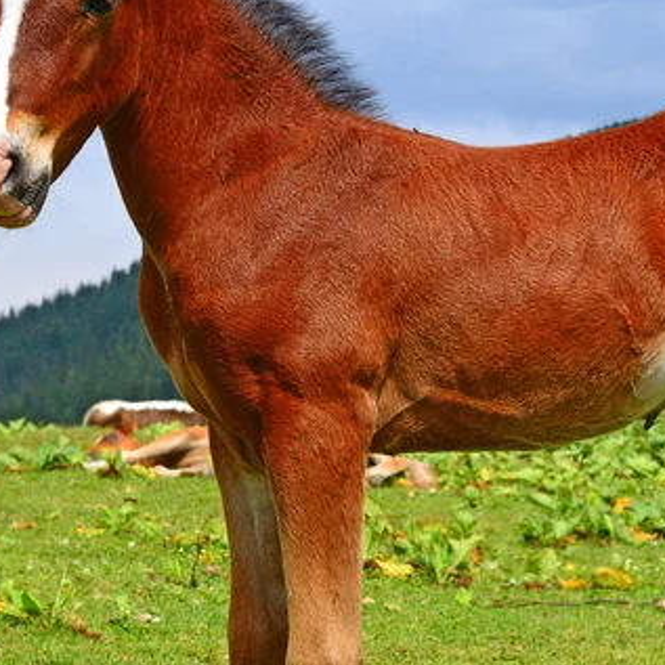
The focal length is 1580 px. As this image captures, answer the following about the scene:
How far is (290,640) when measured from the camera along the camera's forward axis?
5273 millimetres

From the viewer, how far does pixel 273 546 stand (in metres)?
5.81

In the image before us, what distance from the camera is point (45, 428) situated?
24469mm

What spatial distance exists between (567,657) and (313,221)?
19.3 feet

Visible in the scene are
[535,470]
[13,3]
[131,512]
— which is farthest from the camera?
[535,470]

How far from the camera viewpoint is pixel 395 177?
5.67 m

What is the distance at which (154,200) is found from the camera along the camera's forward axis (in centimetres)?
567

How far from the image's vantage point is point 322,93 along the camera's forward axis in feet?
19.5

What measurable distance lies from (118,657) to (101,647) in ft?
0.84

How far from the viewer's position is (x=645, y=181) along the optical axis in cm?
571

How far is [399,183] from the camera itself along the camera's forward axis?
5.65 meters

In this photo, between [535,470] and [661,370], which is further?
[535,470]

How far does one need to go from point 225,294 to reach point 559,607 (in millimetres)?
7352

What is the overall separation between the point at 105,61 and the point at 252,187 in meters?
0.66

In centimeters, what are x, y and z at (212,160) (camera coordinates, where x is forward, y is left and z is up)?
(564, 42, 61)

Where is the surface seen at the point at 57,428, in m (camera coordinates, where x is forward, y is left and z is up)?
(24.35, 4.18, -1.48)

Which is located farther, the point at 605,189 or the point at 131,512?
the point at 131,512

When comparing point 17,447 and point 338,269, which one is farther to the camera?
point 17,447

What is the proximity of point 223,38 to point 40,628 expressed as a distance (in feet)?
20.2

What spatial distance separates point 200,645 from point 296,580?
558 centimetres

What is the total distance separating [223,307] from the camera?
537 cm

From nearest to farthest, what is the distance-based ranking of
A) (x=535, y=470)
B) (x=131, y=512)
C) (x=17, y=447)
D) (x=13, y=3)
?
(x=13, y=3) < (x=131, y=512) < (x=535, y=470) < (x=17, y=447)

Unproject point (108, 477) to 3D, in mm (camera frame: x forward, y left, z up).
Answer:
(18352, 2584, -1672)
